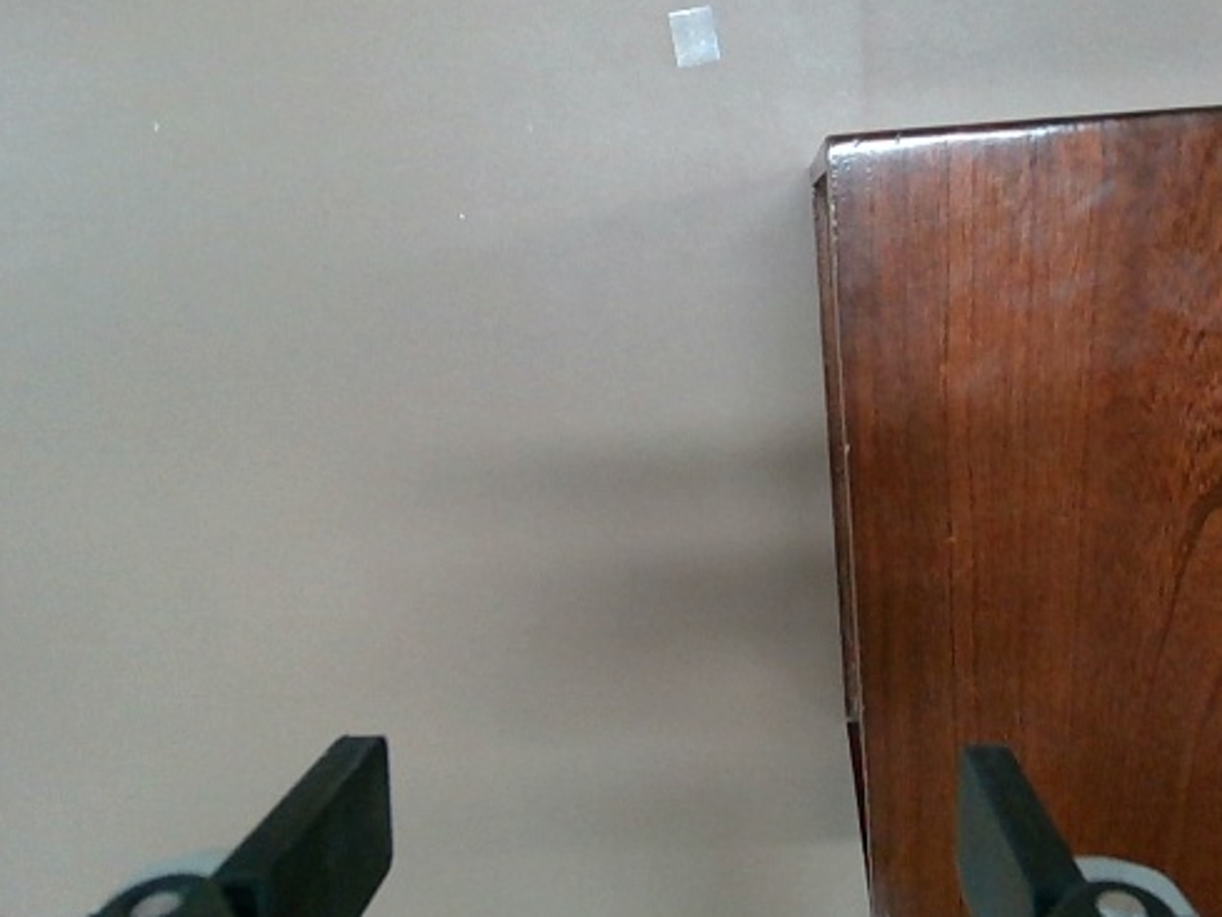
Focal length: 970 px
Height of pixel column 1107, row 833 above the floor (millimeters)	207
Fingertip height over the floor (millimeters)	409
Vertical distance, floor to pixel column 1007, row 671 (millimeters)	208
